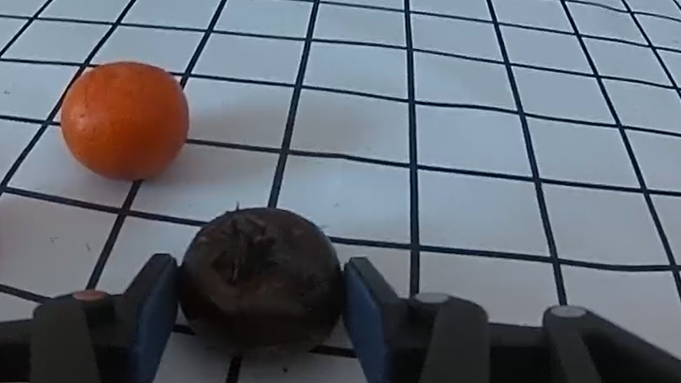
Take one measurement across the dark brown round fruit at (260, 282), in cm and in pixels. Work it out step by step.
True size ≈ 3.1 cm
Edges: (259, 207), (261, 347)
Size in pixels = sqrt((261 - 259)^2 + (347 - 207)^2) = 140 px
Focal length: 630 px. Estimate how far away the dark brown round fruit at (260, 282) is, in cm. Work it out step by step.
Depth = focal length * true size / size in pixels = 630 * 3.1 / 140 = 13.9 cm
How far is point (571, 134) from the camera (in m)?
0.242
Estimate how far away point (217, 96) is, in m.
0.260
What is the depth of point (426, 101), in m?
0.259
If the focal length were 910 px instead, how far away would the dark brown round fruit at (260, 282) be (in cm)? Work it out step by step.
Depth = focal length * true size / size in pixels = 910 * 3.1 / 140 = 20.1 cm
